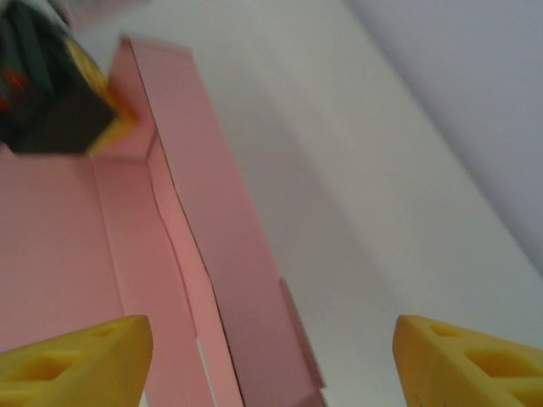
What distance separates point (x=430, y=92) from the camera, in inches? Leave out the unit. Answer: 20.0
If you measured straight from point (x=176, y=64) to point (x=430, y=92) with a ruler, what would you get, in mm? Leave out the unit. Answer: 436
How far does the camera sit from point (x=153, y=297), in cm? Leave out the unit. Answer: 23.7
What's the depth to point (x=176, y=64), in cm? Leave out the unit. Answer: 20.5
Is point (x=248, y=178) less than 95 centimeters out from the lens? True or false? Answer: true
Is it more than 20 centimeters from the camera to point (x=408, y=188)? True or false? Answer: true
